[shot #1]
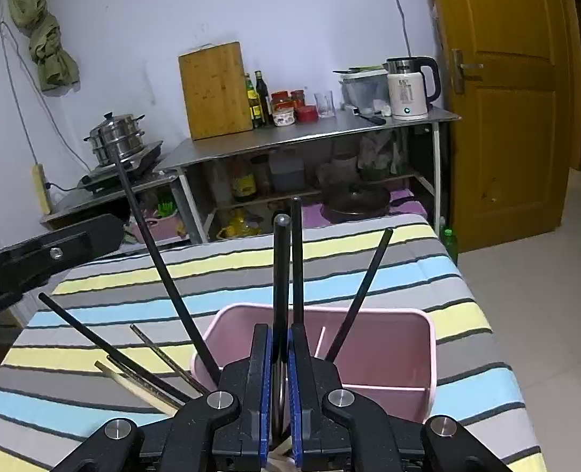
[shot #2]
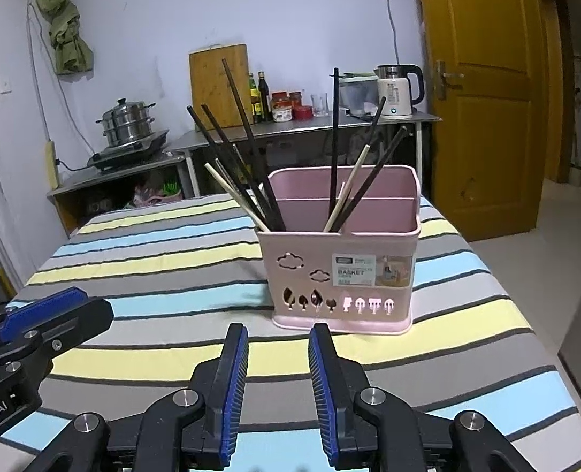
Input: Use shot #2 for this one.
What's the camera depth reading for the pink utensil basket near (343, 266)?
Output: 284 millimetres
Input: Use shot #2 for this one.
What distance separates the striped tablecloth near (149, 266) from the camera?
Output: 479 millimetres
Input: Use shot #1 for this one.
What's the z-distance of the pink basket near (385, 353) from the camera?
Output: 211 millimetres
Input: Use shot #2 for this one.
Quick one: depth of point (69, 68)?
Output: 1355 millimetres
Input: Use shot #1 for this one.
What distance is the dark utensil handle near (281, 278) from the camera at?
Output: 114 millimetres
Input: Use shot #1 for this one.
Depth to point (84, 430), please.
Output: 284 millimetres
